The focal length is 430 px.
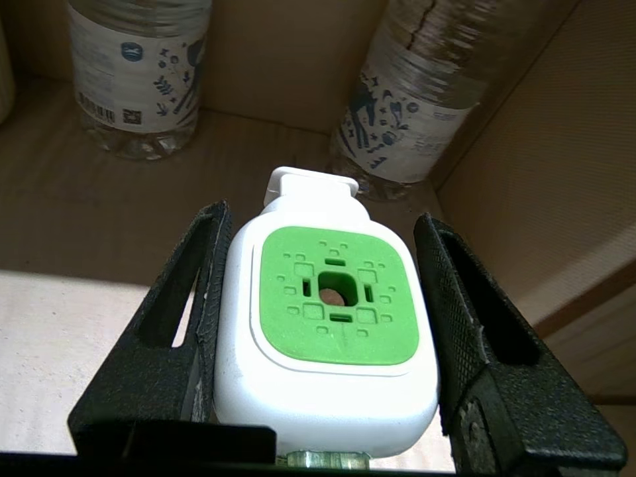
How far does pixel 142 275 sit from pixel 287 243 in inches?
5.61

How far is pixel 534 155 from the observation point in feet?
0.79

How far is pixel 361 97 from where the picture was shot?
261mm

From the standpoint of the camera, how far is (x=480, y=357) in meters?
0.08

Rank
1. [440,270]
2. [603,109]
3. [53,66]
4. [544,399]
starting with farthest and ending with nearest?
[53,66] → [603,109] → [440,270] → [544,399]

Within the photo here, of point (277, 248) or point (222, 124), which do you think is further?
point (222, 124)

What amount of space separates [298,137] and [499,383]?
0.27 m

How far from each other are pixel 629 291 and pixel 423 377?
153 millimetres

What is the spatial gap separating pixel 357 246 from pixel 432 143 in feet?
0.60

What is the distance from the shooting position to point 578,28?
0.22m

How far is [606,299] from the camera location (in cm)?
19.6

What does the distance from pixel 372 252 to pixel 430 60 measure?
0.537ft

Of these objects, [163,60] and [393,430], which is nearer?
[393,430]

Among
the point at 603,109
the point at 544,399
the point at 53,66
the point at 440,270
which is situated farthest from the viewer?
the point at 53,66

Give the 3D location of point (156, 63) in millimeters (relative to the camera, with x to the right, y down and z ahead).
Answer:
(-81, -87, 208)

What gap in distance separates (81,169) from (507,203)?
0.811 ft

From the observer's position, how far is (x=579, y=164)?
21.2cm

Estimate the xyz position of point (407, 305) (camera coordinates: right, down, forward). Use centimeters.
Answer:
(1.8, 1.4, 9.0)

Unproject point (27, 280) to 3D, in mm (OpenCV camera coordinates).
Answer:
(-134, 19, 188)

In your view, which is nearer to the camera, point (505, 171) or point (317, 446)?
point (317, 446)

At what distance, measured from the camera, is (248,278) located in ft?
0.28

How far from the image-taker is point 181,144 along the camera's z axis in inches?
10.52

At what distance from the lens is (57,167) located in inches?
9.25
